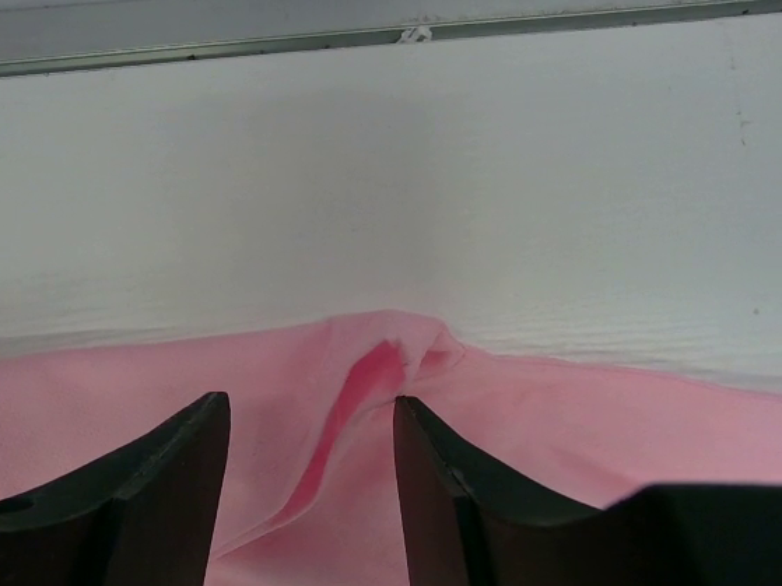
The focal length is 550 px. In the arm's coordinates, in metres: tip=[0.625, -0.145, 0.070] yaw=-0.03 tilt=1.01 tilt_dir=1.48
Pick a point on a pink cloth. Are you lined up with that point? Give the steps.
Pink cloth: at (308, 583)
Where the gripper would land if it went straight down: (303, 407)
Error right in the image: about 0.002 m
Error up in the image: about -0.057 m
Image right, in the arm's axes = (cos(yaw), sin(yaw)) = (cos(-0.03), sin(-0.03)) = (1.000, -0.030)
Image up, in the arm's axes = (-sin(yaw), cos(yaw)) = (0.030, 1.000)
Move = error right * image right + error up * image up = 0.002 * (1.000, -0.030) + (-0.057) * (0.030, 1.000) = (0.000, -0.057) m
New position = tip + move = (0.625, -0.145) + (0.000, -0.057) = (0.625, -0.202) m
Length of the move = sqrt(0.000^2 + (-0.057)^2) = 0.057 m
Lined up (within 0.02 m)? 0.057 >= 0.02, so no
